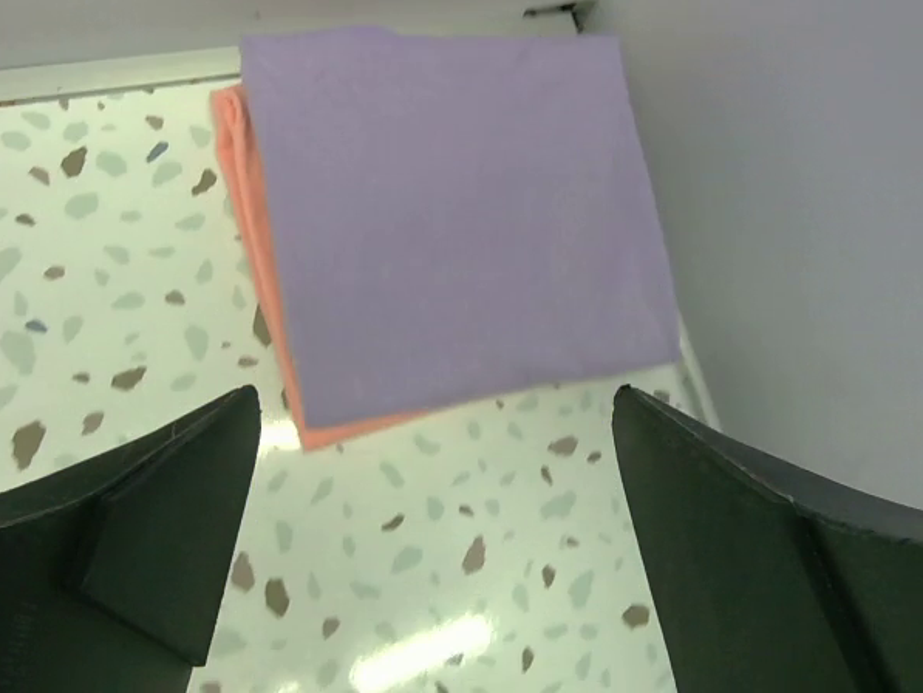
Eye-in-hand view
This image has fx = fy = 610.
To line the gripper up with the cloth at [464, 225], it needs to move 1.5 cm to the right.
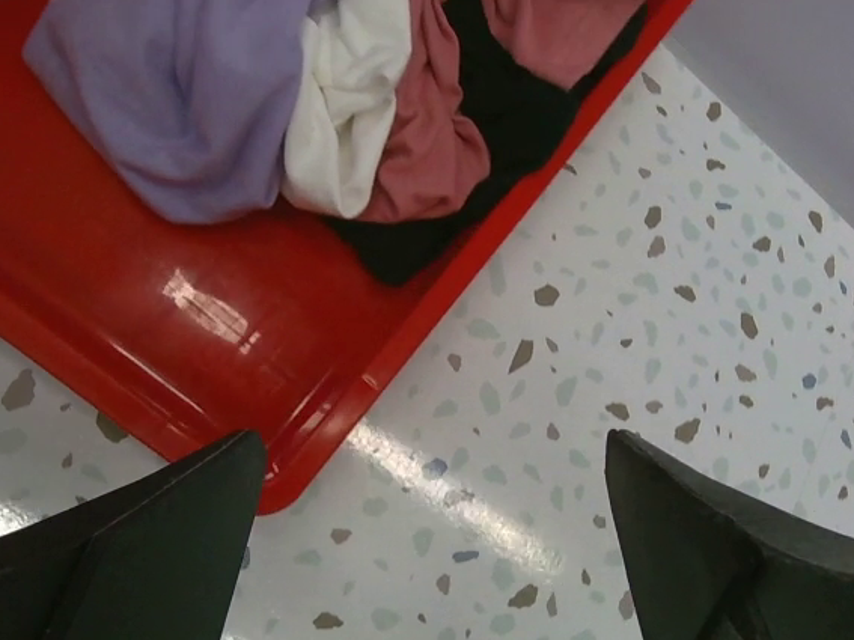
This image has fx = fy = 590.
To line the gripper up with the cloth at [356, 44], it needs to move 4.3 cm to the left.
